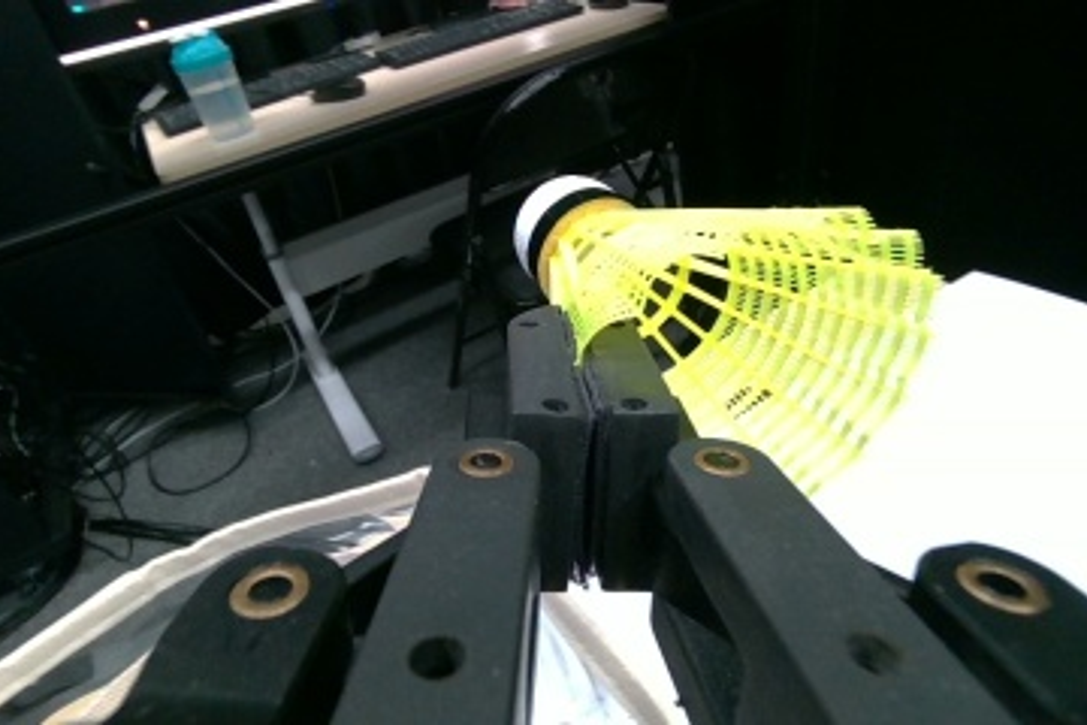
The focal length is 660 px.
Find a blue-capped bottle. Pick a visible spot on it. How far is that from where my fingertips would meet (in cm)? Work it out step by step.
Where the fingertips would meet: at (580, 374), depth ≈ 11.2 cm
Blue-capped bottle: at (212, 83), depth ≈ 105.1 cm
Forward = object depth − fingertip depth = 105.1 − 11.2 = 93.9 cm
Right of the fingertips ≈ -51.0 cm
Down from the fingertips ≈ -45.4 cm
Straight-line distance = √(forward² + right² + down²) = √(93.9² + (-51.0)² + (-45.4)²) = 116.1 cm
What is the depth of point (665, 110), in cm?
121.8
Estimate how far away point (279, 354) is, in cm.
190.2
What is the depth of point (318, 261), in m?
1.621
